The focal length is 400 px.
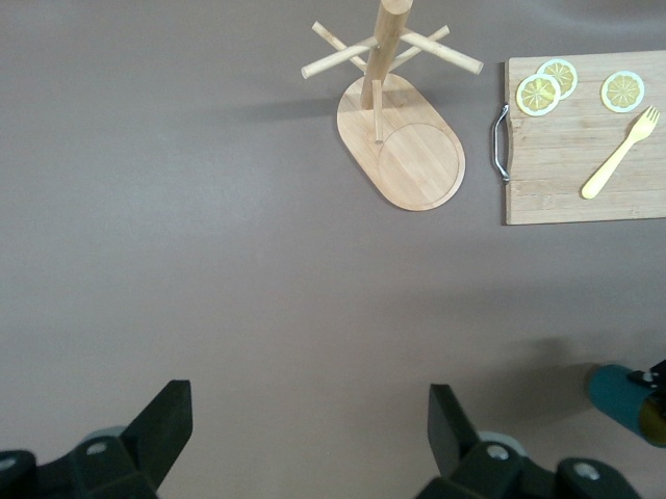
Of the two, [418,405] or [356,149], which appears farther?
[418,405]

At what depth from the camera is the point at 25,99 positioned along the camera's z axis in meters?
0.59

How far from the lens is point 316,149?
1.971 feet

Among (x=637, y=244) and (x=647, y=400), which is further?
(x=637, y=244)

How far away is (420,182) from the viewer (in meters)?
0.60

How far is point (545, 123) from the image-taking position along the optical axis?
22.92 inches

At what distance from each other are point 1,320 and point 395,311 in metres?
0.61

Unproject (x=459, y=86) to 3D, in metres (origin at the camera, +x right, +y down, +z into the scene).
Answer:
(0.182, -0.248, 0.594)

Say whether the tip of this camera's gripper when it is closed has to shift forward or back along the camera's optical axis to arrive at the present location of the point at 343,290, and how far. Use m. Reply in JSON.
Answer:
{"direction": "forward", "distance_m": 0.454}

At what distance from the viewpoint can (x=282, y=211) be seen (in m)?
0.61

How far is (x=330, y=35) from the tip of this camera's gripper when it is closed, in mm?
435

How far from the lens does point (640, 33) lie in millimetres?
577

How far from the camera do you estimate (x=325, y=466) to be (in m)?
0.64

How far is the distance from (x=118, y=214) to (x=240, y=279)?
0.686 feet

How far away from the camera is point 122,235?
0.61 m

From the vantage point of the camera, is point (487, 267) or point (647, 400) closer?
point (647, 400)

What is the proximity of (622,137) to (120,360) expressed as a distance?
828 mm

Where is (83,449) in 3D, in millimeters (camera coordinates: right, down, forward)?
(-65, 51, 103)

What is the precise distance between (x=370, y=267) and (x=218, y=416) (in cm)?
33.6

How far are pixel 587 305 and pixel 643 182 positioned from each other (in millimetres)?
199

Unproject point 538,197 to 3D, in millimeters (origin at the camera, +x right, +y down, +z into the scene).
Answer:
(298, -84, 592)

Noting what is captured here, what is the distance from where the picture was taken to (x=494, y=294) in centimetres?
62.0

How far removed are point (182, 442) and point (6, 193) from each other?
0.66 m

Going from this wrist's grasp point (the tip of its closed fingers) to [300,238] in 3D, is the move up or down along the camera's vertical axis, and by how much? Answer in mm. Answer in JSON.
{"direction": "up", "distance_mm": 86}

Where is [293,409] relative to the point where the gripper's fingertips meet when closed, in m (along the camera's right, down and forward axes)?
(-0.056, 0.182, 0.469)
